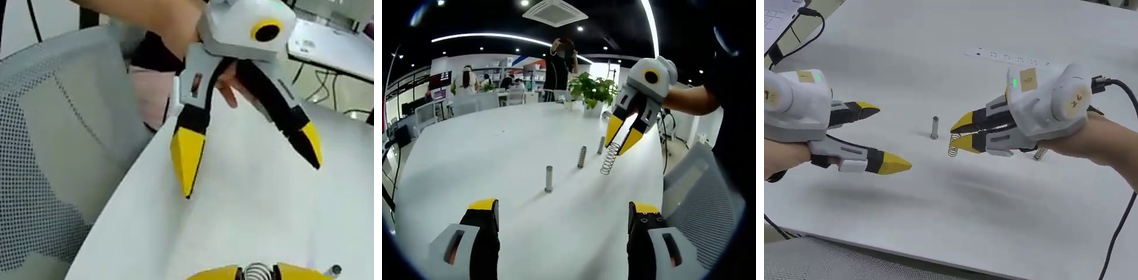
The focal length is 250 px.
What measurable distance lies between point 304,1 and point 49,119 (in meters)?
5.614

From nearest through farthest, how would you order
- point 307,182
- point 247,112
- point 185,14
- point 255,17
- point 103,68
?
point 255,17 → point 185,14 → point 103,68 → point 307,182 → point 247,112

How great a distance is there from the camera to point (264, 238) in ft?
0.806

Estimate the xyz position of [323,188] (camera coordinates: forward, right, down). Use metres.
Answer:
(0.309, 0.191, 0.068)

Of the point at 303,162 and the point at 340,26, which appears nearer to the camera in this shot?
the point at 303,162

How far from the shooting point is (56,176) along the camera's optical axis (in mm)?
241

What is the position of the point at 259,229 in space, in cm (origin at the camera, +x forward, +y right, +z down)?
(25.5, 7.8, 10.0)

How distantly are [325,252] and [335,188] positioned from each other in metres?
0.119

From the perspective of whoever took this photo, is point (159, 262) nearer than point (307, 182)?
Yes

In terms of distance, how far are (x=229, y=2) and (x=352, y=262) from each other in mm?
307

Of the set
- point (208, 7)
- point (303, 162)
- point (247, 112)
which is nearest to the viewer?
point (208, 7)

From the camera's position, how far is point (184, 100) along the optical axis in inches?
7.66

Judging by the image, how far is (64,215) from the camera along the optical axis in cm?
24.6

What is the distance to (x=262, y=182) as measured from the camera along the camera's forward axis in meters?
0.312

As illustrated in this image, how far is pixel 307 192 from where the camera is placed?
30.1 centimetres

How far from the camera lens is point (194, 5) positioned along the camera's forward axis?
0.794 ft

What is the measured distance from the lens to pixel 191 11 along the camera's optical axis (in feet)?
0.777

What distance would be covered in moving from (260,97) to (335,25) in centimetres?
555.7

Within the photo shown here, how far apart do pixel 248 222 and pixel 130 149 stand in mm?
181

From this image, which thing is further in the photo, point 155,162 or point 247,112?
point 247,112

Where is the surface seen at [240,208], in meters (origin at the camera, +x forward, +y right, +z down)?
(0.277, 0.061, 0.079)

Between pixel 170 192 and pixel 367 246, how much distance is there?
260 mm

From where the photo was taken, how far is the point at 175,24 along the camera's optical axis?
0.241 meters
